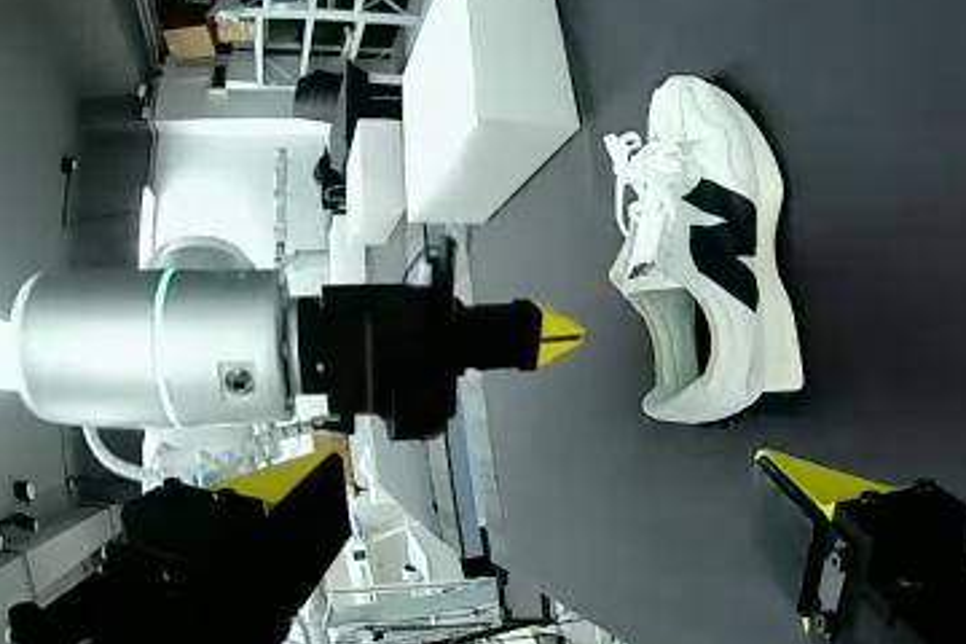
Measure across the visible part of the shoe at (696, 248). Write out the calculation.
Real size ≈ 12.1 cm
Edge pixels: (618, 257), (773, 240)
Size in pixels = sqrt((773 - 618)^2 + (257 - 240)^2) = 156 px
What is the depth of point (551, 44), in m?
0.72
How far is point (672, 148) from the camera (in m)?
0.43
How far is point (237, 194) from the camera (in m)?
4.40
